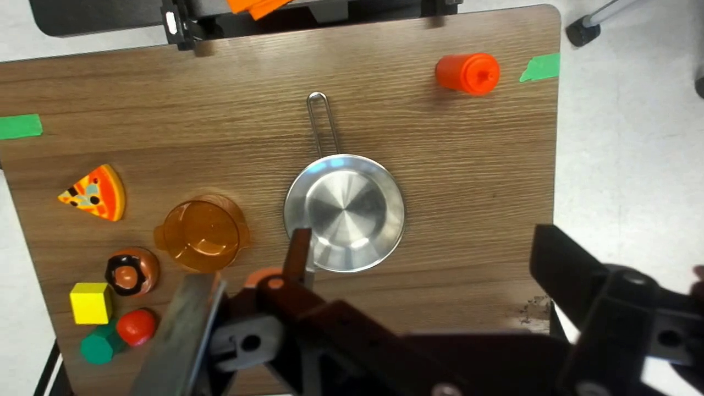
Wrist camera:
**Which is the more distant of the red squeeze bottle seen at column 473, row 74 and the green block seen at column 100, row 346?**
The farther one is the green block.

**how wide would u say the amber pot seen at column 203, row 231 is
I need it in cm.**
Something like 8.8 cm.

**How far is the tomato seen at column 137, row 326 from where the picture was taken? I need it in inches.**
It's roughly 18.8 in from the lens.

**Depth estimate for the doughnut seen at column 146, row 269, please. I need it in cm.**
Somewhere near 46.9 cm.

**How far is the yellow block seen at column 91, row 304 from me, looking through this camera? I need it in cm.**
That's 47.8 cm.

